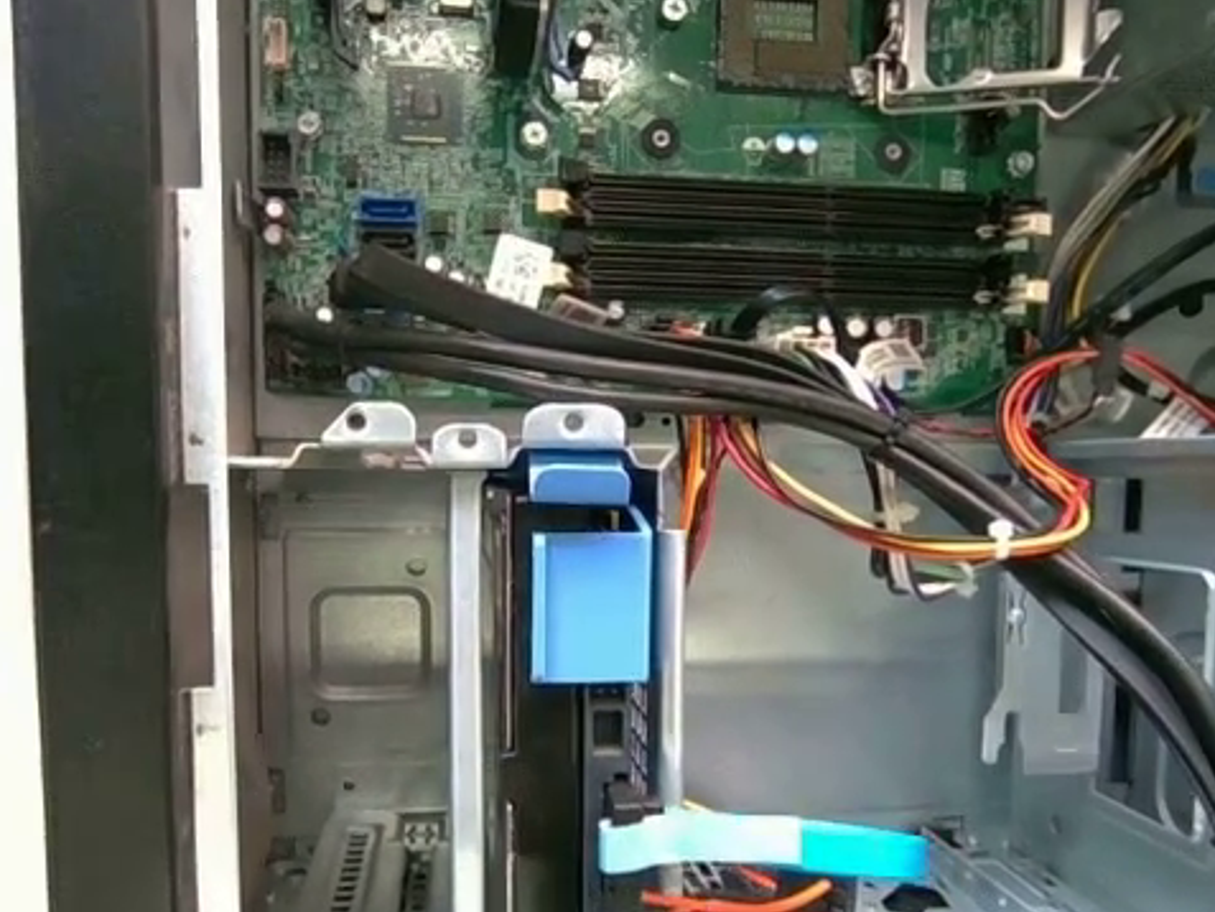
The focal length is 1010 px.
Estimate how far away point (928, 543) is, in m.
0.245
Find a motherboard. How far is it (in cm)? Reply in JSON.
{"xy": [630, 131], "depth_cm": 30.6}
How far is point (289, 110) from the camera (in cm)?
29.2
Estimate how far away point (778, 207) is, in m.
0.311
